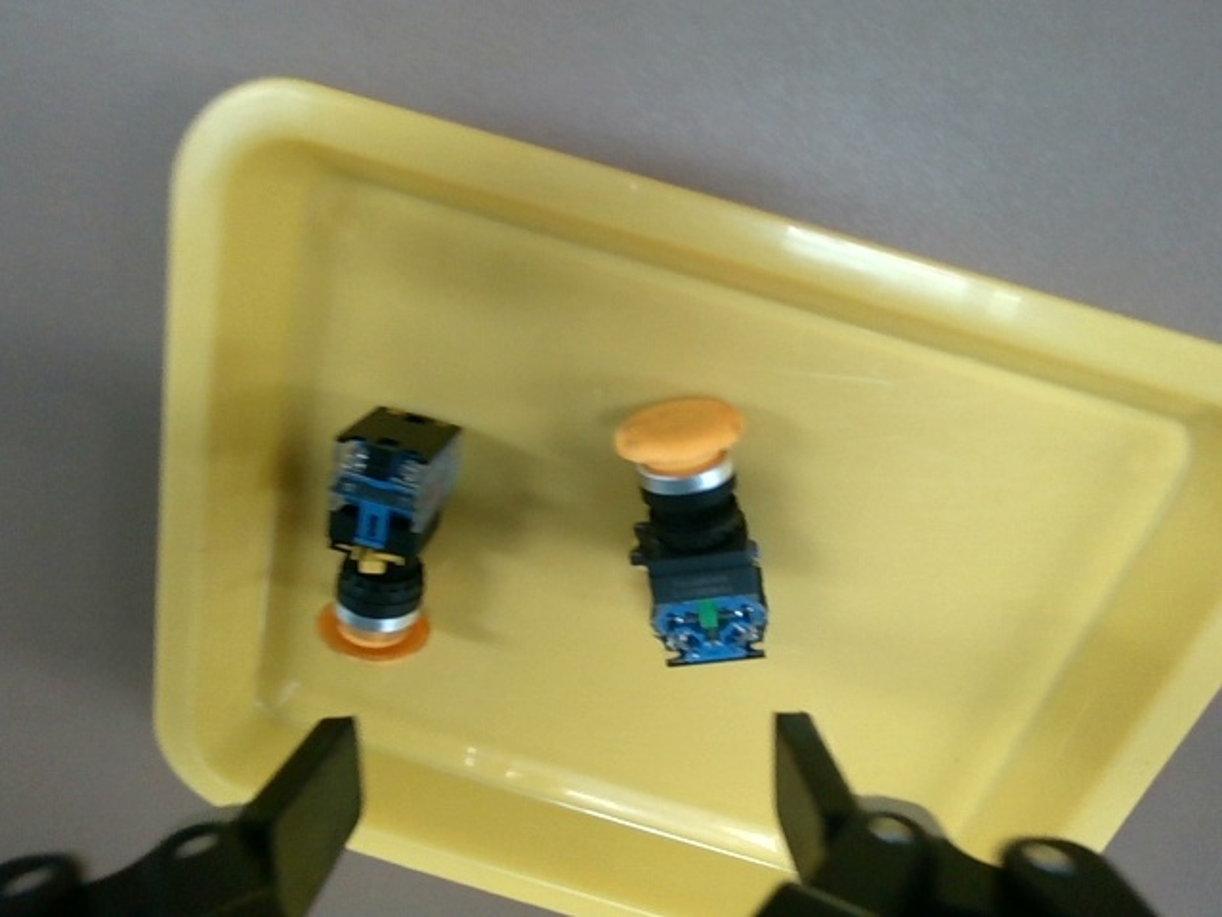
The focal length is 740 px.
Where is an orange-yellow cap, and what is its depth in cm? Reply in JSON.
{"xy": [680, 438], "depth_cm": 20.7}
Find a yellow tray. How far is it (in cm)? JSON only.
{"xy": [982, 459], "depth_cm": 22.9}
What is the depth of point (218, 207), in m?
0.202
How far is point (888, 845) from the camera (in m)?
0.101
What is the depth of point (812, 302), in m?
0.213
